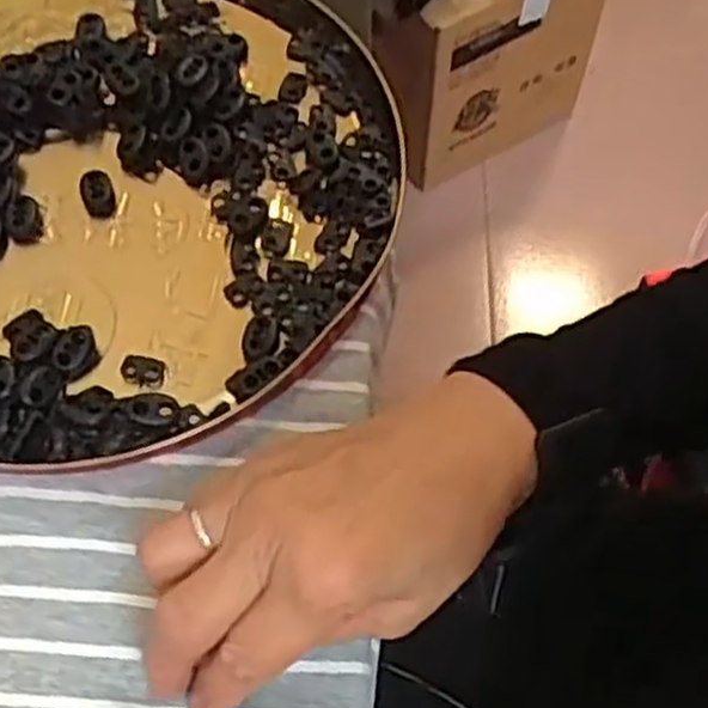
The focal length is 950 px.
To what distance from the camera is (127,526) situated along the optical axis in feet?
1.200

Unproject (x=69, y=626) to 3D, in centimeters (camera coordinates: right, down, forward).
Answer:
(-10.8, 10.3, 34.8)

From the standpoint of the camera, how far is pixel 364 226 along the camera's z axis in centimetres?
43.4

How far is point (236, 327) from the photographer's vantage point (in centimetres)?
40.9

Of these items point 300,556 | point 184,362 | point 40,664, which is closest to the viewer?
point 300,556

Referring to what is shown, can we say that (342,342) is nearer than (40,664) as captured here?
No

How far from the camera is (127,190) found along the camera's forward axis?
0.446 metres

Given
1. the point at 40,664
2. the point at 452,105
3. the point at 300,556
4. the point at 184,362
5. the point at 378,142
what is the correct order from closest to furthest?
the point at 300,556 < the point at 40,664 < the point at 184,362 < the point at 378,142 < the point at 452,105

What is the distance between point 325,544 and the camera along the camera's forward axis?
0.289m

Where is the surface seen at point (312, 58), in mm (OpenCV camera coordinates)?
(-22, -145, 488)

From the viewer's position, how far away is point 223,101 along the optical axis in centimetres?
46.2

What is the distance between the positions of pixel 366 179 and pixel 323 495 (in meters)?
0.192

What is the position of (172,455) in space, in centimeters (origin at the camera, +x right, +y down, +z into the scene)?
(-7.4, 4.2, 38.0)

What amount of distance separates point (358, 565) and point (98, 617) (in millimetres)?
120

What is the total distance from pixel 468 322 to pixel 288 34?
103.4 centimetres

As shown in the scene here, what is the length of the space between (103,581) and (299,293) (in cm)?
14.8

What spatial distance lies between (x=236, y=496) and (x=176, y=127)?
213 millimetres

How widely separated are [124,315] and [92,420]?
0.202 feet

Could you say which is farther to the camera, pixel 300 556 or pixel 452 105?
pixel 452 105

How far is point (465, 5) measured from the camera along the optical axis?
1189 millimetres

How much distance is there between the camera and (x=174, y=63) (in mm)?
470

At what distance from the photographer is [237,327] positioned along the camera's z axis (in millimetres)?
409
